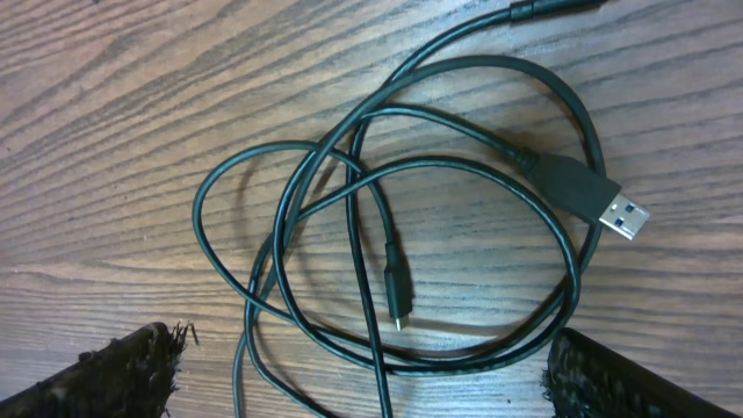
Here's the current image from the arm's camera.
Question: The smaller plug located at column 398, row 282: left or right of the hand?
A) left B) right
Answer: B

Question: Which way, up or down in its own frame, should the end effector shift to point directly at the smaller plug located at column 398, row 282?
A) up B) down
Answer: B

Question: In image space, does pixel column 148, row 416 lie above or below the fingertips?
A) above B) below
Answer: B

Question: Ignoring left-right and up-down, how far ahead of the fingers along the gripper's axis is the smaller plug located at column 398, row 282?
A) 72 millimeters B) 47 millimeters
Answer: A

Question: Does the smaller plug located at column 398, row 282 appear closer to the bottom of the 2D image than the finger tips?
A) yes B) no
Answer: B

